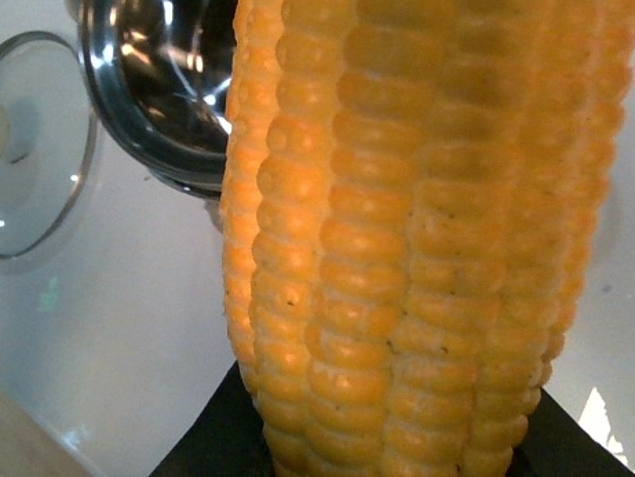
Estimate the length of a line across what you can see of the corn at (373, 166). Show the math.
Real size ~ 4.7 cm
Edges: (227, 149), (605, 193)
Size in the image = sqrt((605 - 227)**2 + (193 - 149)**2) = 381 px
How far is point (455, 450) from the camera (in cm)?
6.2
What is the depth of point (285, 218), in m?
0.06
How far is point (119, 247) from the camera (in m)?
0.48
